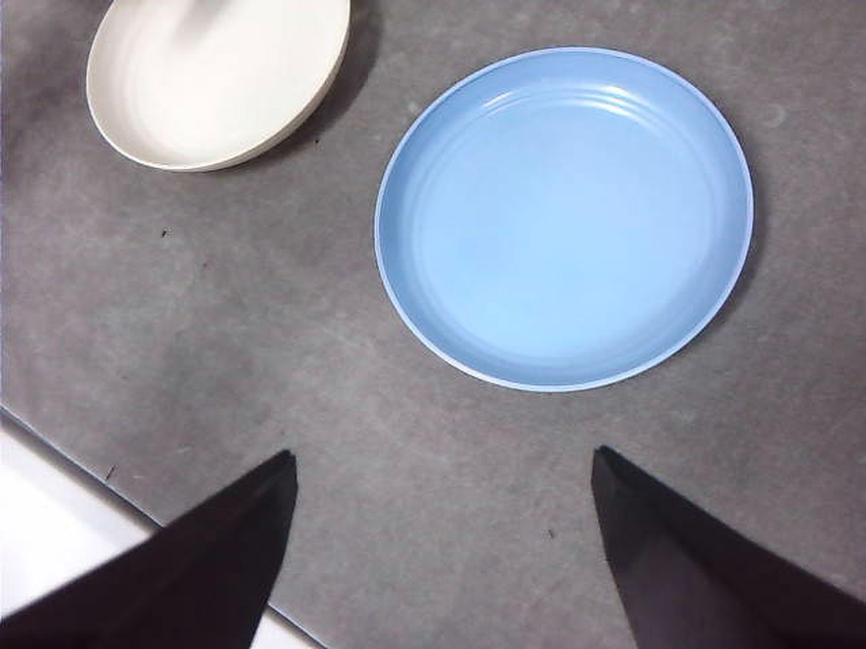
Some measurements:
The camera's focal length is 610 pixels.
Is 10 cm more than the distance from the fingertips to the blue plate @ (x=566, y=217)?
No
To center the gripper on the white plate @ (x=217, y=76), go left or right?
Left
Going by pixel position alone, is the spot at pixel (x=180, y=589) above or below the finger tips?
Below
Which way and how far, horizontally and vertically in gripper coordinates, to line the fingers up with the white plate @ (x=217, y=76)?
Left 16 cm and up 8 cm
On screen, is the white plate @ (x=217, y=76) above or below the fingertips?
Above
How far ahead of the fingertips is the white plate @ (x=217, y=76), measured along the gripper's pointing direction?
Approximately 36 cm
